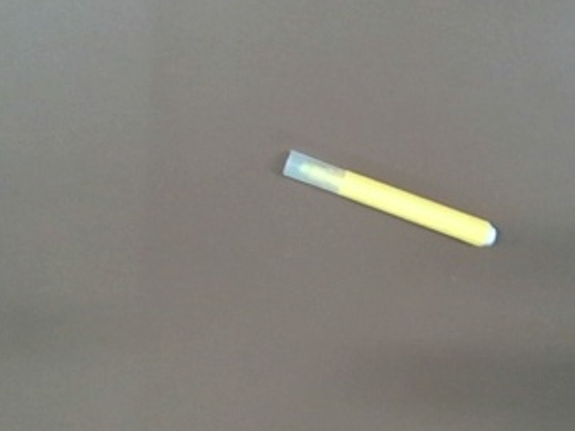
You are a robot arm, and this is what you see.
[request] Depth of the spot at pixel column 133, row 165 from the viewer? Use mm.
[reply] ~446 mm
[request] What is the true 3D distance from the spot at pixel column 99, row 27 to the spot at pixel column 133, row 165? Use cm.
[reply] ~8.2 cm
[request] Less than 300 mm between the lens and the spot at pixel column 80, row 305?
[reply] no
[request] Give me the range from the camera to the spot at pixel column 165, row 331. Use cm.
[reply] ~46.7 cm
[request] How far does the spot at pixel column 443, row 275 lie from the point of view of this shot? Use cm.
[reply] ~45.1 cm
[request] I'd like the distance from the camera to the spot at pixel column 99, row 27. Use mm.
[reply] ~429 mm
